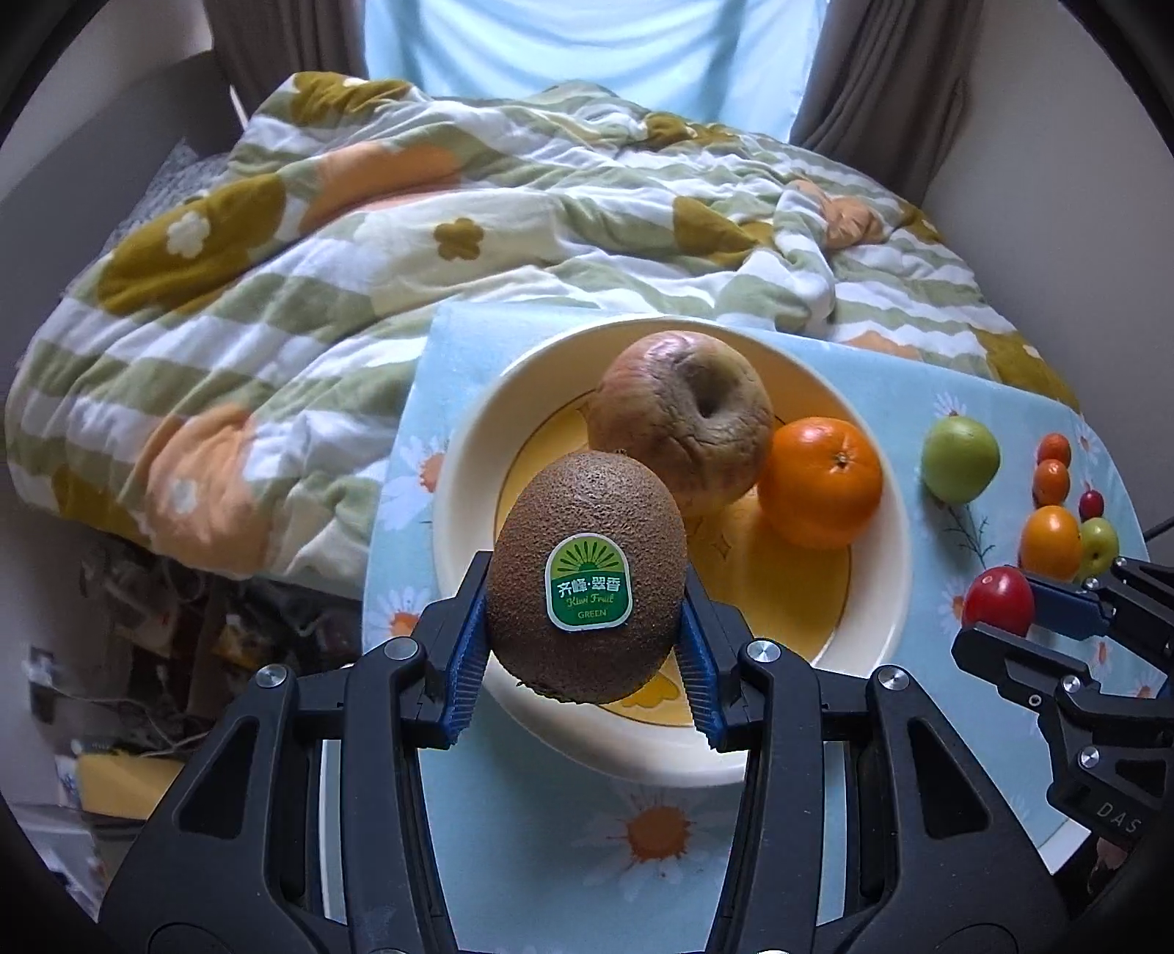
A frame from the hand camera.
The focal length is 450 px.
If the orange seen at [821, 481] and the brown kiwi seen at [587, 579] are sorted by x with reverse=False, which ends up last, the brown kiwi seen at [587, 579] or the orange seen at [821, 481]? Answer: the orange
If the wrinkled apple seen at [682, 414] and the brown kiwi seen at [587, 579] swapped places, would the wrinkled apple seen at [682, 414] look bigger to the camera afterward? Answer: yes
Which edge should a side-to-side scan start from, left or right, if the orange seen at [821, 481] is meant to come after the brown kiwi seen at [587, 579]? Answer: left
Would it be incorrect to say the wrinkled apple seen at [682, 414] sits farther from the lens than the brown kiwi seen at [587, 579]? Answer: no
